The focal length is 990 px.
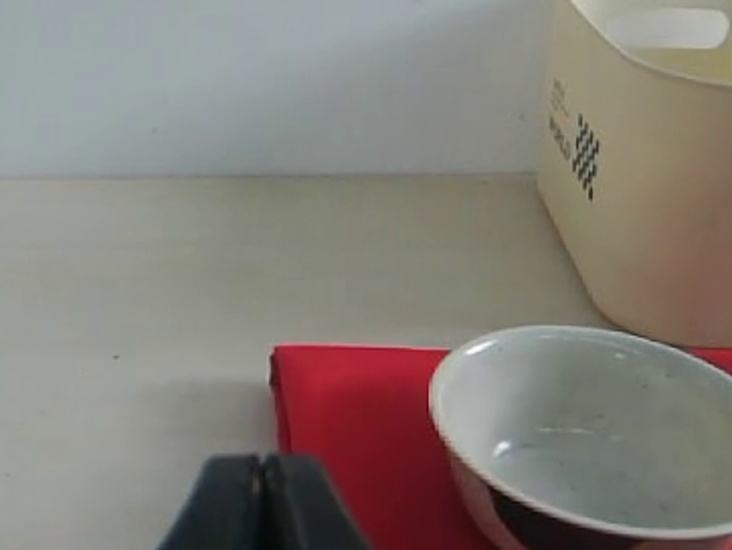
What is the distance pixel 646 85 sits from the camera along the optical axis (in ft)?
1.555

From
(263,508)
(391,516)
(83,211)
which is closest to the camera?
(263,508)

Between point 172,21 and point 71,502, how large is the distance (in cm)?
32.7

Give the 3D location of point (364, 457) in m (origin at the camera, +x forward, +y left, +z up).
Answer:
(0.405, 0.001, -0.074)

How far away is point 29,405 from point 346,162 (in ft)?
0.990

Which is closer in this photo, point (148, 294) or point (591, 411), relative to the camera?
point (591, 411)

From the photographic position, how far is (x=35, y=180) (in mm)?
646

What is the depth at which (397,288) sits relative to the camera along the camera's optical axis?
552 millimetres

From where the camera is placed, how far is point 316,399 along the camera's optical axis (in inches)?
17.08

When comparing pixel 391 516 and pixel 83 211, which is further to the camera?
pixel 83 211

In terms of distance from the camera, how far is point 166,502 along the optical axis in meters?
0.395

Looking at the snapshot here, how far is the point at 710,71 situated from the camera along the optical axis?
0.663 m

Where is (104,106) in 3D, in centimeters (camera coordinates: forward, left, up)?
(62.7, 16.8, 10.9)

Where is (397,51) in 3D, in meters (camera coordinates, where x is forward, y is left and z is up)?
(0.636, -0.019, 0.142)

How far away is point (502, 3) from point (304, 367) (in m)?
0.297

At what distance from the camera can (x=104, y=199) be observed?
24.73 inches

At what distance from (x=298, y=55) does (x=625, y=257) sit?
242mm

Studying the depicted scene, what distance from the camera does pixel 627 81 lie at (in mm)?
487

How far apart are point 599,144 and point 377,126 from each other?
0.177 metres

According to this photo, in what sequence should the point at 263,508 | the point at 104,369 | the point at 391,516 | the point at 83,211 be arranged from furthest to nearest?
1. the point at 83,211
2. the point at 104,369
3. the point at 391,516
4. the point at 263,508

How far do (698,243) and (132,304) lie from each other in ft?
0.928

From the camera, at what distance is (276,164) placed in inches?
26.21

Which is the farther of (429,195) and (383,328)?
(429,195)
